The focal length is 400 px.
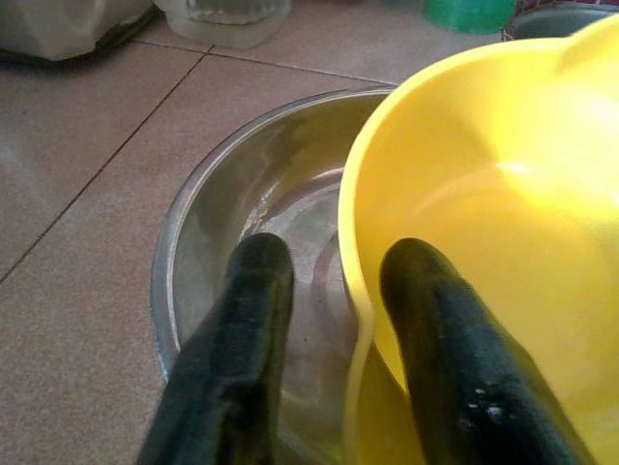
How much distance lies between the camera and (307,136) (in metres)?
0.167

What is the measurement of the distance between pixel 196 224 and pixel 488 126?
106 mm

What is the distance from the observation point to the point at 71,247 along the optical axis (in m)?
0.155

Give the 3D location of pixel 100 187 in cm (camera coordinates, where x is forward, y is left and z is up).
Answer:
(17.5, 9.6, 2.0)

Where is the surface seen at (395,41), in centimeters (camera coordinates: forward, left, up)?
(25.8, -5.5, 12.7)

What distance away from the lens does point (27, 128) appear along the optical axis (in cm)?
19.9

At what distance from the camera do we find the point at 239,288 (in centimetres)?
7.5

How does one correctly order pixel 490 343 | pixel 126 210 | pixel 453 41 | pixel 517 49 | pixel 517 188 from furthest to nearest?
pixel 453 41, pixel 126 210, pixel 517 188, pixel 517 49, pixel 490 343

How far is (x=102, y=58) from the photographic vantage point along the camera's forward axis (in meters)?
0.239

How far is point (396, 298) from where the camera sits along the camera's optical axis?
90 millimetres

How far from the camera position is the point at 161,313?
12.1 centimetres

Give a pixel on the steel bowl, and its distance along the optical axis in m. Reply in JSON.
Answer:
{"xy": [222, 184], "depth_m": 0.150}

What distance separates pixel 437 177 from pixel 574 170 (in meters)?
0.049

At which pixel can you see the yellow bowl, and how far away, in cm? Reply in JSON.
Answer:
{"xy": [483, 222], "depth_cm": 14.1}

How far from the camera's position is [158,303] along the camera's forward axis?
122 mm

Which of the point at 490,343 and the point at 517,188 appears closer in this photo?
the point at 490,343

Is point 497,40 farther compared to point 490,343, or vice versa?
point 497,40

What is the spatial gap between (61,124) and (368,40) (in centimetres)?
19.1

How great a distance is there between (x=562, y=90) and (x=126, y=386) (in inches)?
6.51
